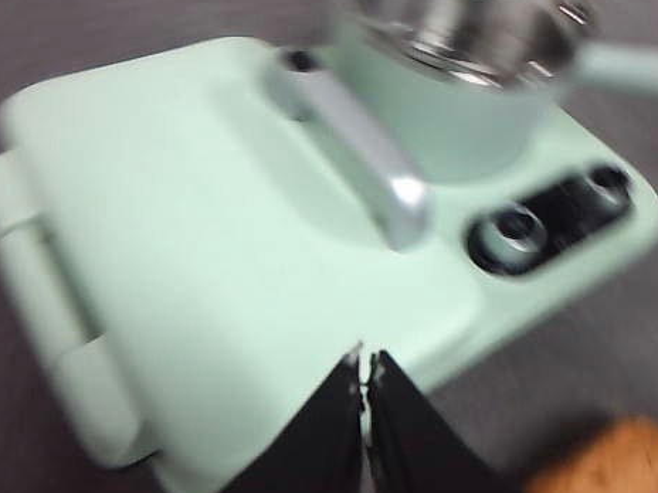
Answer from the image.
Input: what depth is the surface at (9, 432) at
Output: 0.341m
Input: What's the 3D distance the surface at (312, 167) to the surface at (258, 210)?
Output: 0.044m
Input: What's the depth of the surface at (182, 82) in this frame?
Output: 0.394m
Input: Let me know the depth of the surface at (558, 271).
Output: 0.371m
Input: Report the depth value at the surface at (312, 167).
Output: 0.360m
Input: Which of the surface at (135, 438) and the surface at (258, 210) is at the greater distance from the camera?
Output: the surface at (258, 210)
